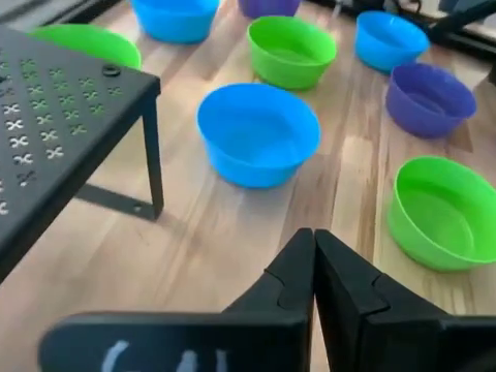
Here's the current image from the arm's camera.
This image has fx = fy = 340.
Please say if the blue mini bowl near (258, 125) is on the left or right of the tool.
left
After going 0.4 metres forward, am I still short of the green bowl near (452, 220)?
nope
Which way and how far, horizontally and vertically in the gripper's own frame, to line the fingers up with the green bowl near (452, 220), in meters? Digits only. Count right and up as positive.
+0.170, -0.102
